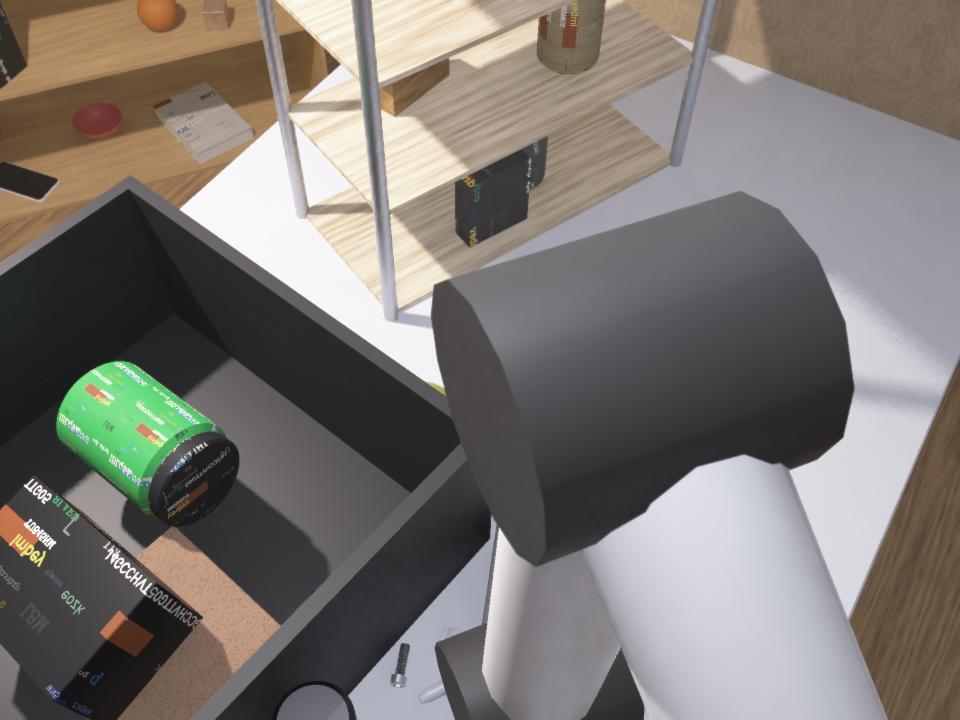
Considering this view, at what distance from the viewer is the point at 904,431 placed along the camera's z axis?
0.921 m

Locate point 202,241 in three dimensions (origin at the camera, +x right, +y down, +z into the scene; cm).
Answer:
(-22.4, -9.6, 82.0)

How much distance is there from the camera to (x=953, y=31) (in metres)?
1.070

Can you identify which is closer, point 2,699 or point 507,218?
point 2,699

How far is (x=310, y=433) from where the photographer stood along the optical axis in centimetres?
90.9

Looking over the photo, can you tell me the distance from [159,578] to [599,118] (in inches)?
27.86

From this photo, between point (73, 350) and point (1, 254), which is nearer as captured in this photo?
point (73, 350)

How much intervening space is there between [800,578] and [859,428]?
2.272 feet

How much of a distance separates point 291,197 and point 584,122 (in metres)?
0.342

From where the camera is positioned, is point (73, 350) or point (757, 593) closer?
point (757, 593)

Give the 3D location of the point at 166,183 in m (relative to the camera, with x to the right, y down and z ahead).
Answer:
(-0.631, -0.355, 2.041)

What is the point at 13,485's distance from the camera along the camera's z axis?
875 millimetres

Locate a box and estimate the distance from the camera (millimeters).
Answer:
(492, 198), 1004 millimeters

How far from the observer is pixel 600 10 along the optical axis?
0.942 meters

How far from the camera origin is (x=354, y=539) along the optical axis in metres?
0.848

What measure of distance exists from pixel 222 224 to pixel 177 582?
44.3cm

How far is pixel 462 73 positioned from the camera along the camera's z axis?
0.993 m

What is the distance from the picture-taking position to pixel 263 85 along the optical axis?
221.1 centimetres
